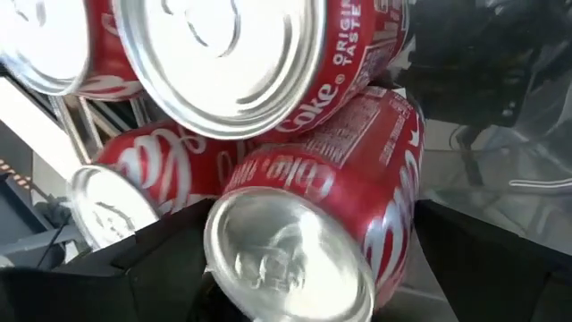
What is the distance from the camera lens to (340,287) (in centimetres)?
7.6

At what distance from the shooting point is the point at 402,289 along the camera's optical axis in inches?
8.84

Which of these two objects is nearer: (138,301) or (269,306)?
(138,301)

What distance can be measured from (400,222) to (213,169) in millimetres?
68

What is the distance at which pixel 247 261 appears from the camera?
8.6cm

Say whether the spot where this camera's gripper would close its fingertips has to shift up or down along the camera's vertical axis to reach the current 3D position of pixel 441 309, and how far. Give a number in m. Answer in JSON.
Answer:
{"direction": "down", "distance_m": 0.092}

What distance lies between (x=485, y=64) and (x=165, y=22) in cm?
15.4

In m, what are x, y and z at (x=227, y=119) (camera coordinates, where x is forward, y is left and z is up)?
(0.071, 0.015, 0.011)

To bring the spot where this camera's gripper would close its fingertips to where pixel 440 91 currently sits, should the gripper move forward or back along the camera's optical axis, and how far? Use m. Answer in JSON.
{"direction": "forward", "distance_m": 0.051}

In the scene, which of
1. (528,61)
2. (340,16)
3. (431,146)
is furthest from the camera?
(431,146)

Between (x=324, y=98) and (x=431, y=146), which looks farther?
(x=431, y=146)

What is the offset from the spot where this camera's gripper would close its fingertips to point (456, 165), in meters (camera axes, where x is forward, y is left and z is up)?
(0.061, -0.089, 0.018)

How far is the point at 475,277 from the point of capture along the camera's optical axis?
0.247 feet

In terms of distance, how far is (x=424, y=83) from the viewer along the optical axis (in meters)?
0.16

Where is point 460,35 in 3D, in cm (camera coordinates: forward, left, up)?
(14.7, -8.8, 6.6)

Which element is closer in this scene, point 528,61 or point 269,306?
point 269,306

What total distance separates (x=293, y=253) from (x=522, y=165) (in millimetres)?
150

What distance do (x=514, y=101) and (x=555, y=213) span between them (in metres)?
0.07

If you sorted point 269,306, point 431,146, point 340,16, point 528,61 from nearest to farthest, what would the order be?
point 340,16 < point 269,306 < point 528,61 < point 431,146

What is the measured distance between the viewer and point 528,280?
0.06 metres

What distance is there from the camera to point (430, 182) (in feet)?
0.60

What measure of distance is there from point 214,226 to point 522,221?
0.602ft

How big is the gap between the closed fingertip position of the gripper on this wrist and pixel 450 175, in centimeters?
10.9

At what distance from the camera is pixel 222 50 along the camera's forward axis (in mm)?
64

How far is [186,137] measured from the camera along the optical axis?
0.350ft

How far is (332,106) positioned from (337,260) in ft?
0.13

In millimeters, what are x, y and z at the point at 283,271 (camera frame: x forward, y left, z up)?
(82, 1, -31)
